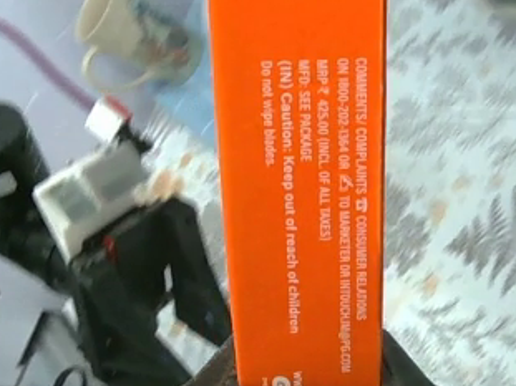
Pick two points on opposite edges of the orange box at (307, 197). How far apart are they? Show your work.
Real size ≈ 2.2 cm
Edge pixels: (223, 197), (382, 197)
Apparent size = 382 - 223 = 159 px
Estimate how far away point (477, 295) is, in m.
0.461
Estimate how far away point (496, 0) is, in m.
0.431
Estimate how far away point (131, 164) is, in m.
0.356
